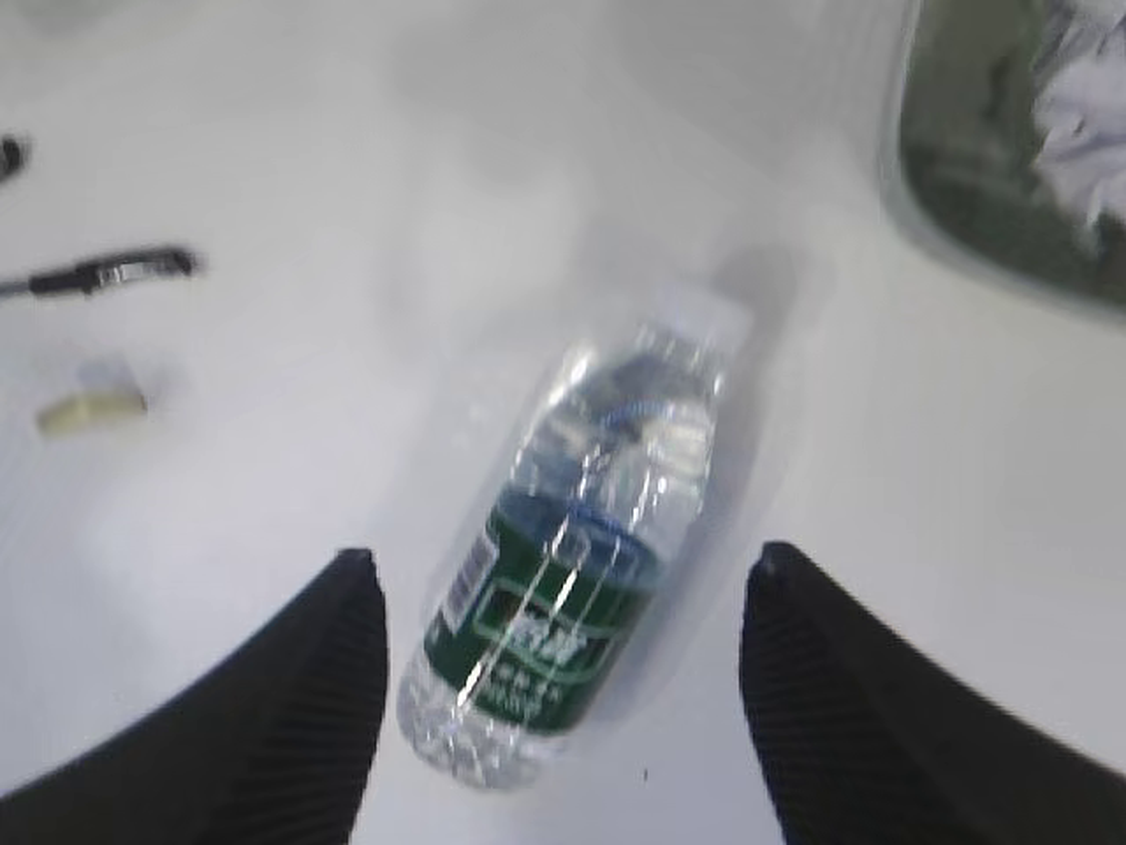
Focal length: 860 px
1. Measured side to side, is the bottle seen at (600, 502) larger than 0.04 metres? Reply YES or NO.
YES
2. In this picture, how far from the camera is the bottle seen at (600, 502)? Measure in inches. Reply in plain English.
Measured from the camera, the bottle seen at (600, 502) is 10.1 inches away.
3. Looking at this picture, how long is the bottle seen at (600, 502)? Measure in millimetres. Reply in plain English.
In real life, the bottle seen at (600, 502) is about 157 millimetres long.
